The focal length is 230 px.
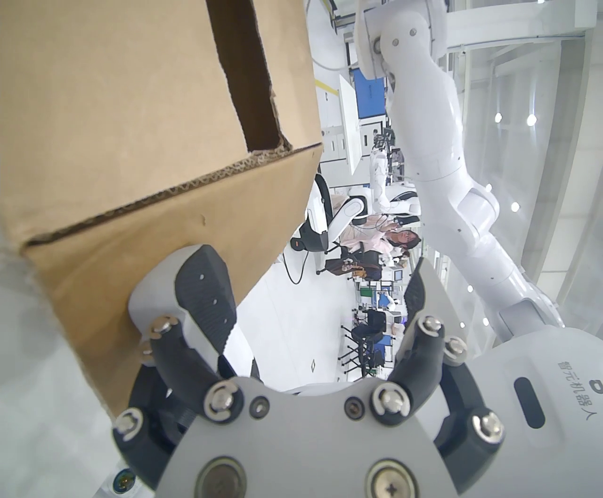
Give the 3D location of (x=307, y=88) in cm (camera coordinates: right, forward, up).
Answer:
(-0.1, 25.4, 18.5)

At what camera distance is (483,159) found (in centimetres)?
686.3

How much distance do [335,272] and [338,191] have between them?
1185mm

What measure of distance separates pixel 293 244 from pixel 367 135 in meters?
1.72

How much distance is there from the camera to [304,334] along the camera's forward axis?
2512 millimetres

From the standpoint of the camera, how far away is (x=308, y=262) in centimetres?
267.5

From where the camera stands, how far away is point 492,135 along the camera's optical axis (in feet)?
21.16

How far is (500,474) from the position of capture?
241mm

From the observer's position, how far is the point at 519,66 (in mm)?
5115

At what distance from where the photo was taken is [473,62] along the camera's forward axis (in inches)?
249.20

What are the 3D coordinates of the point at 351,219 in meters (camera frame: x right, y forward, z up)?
(0.423, 2.161, 0.277)

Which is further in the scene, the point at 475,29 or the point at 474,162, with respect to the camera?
the point at 474,162

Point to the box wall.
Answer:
(142, 94)

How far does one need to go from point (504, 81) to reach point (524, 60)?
0.80 meters

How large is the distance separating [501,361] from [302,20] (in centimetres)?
55.3

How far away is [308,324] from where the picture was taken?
2649mm

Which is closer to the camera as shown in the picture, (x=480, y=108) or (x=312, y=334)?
(x=312, y=334)

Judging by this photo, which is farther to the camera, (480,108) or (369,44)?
(480,108)
